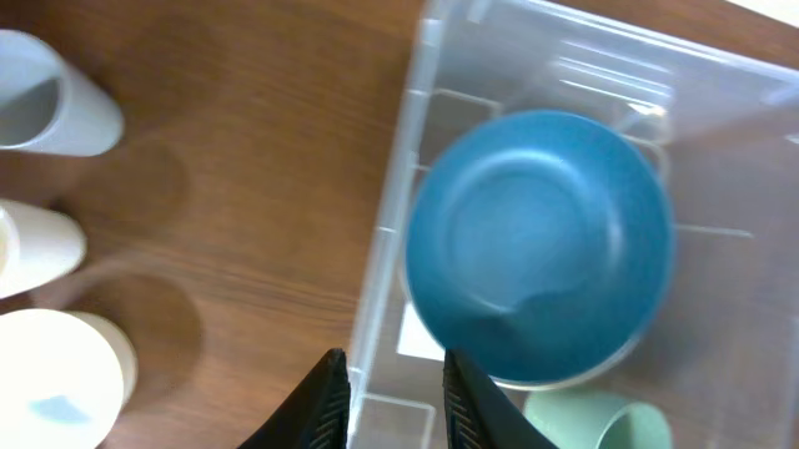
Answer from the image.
<question>Would panning the wrist camera slightly left bring the blue bowl at 539,256 nearer the image centre?</question>
<answer>No.</answer>
<question>For the green cup at 587,418 to switch to the other side of the gripper, must it move right or left in the camera's view?</question>
<answer>Left.</answer>
